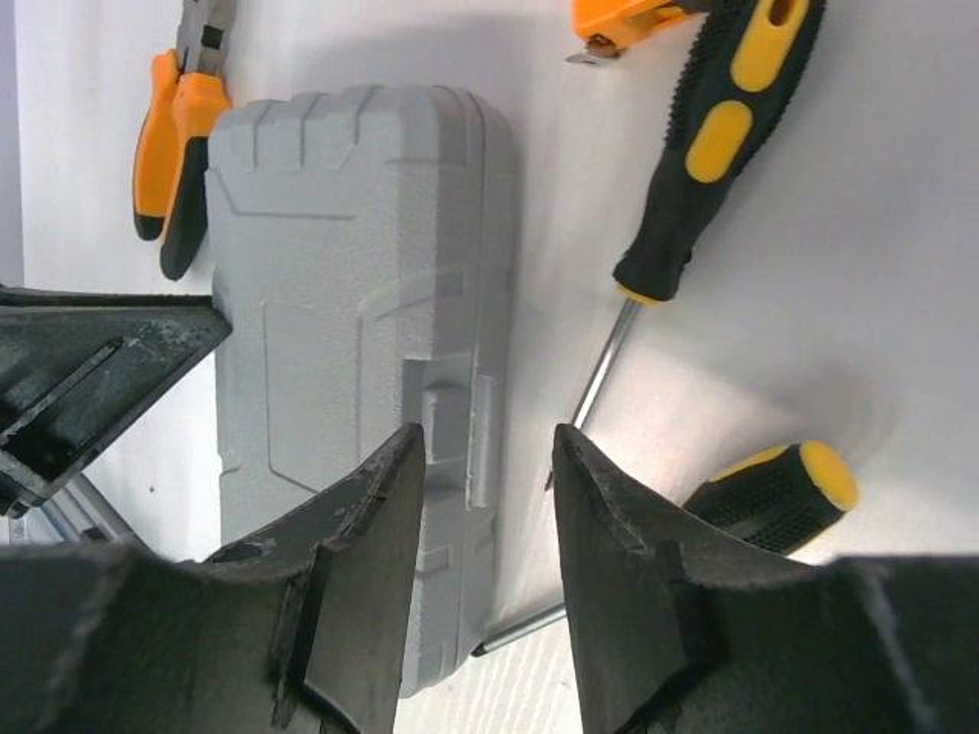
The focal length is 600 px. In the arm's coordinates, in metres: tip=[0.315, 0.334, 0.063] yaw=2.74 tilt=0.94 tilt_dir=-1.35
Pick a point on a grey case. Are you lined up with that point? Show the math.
Grey case: pixel (361, 205)
Where the gripper would land if lowered vertically: (583, 399)
Offset right in the picture ≈ -0.050 m
Offset up in the picture ≈ 0.058 m
Picture right, in the arm's axes = (cos(yaw), sin(yaw)) = (cos(2.74), sin(2.74)) = (-0.920, 0.391)
Picture up, in the arm's axes = (-sin(yaw), cos(yaw)) = (-0.391, -0.920)
Move = offset right * picture right + offset up * picture up = -0.050 * (-0.920, 0.391) + 0.058 * (-0.391, -0.920) = (0.023, -0.073) m
New position = tip + move = (0.315, 0.334) + (0.023, -0.073) = (0.338, 0.261) m
Distance to move = sqrt(0.023^2 + (-0.073)^2) = 0.077 m
Lined up (within 0.02 m)? 0.077 >= 0.02, so no
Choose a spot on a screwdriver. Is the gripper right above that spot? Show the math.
Screwdriver: pixel (753, 46)
Where the gripper would land if lowered vertically: (583, 399)
Offset right in the picture ≈ 0.049 m
Offset up in the picture ≈ 0.089 m
Picture right, in the arm's axes = (cos(yaw), sin(yaw)) = (cos(2.74), sin(2.74)) = (-0.920, 0.391)
Picture up, in the arm's axes = (-sin(yaw), cos(yaw)) = (-0.391, -0.920)
Move = offset right * picture right + offset up * picture up = 0.049 * (-0.920, 0.391) + 0.089 * (-0.391, -0.920) = (-0.080, -0.063) m
New position = tip + move = (0.315, 0.334) + (-0.080, -0.063) = (0.235, 0.271) m
Distance to move = sqrt((-0.080)^2 + (-0.063)^2) = 0.102 m
Lined up (within 0.02 m)? 0.102 >= 0.02, so no
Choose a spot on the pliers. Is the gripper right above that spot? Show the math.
Pliers: pixel (188, 100)
Where the gripper would land if lowered vertically: (583, 399)
Offset right in the picture ≈ -0.199 m
Offset up in the picture ≈ 0.114 m
Picture right, in the arm's axes = (cos(yaw), sin(yaw)) = (cos(2.74), sin(2.74)) = (-0.920, 0.391)
Picture up, in the arm's axes = (-sin(yaw), cos(yaw)) = (-0.391, -0.920)
Move = offset right * picture right + offset up * picture up = -0.199 * (-0.920, 0.391) + 0.114 * (-0.391, -0.920) = (0.139, -0.183) m
New position = tip + move = (0.315, 0.334) + (0.139, -0.183) = (0.454, 0.151) m
Distance to move = sqrt(0.139^2 + (-0.183)^2) = 0.230 m
Lined up (within 0.02 m)? 0.230 >= 0.02, so no
